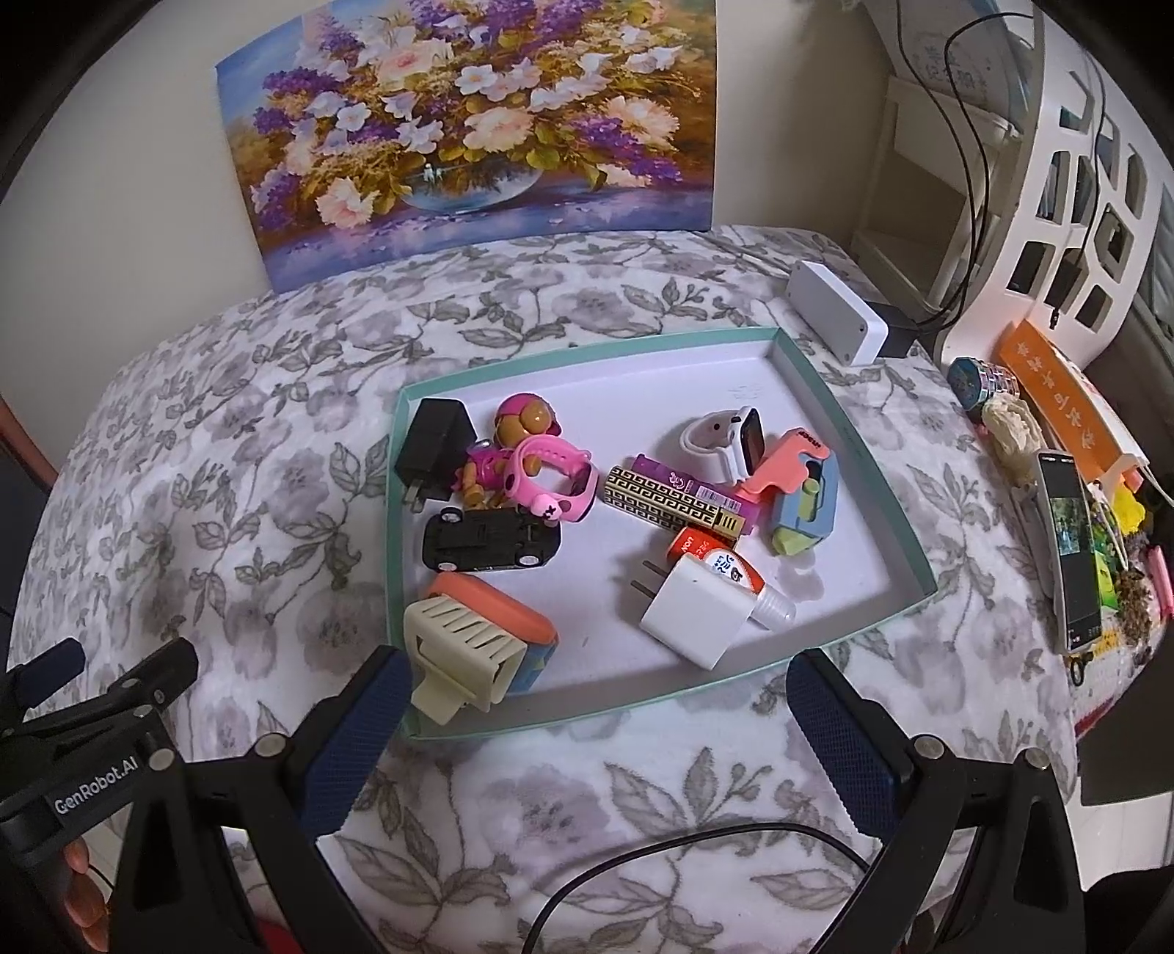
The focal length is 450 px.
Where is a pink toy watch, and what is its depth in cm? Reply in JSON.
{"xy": [572, 461], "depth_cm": 26.3}
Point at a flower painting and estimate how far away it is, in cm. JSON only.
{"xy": [401, 160], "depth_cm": 35.5}
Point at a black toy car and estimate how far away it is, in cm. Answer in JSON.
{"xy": [467, 541], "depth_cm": 22.5}
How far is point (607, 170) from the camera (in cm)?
39.2
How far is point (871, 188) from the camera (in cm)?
42.2
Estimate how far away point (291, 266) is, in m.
0.426
